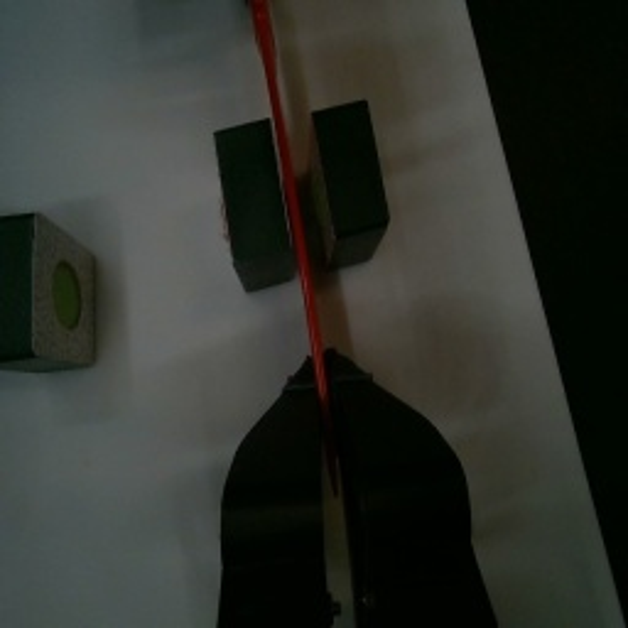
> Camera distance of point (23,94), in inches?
5.4 inches
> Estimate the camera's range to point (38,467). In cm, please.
12.5 centimeters
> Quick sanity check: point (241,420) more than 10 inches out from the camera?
No
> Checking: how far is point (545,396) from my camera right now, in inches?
5.1 inches
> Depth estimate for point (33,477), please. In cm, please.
12.5 centimeters
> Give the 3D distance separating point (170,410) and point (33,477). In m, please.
0.048 meters
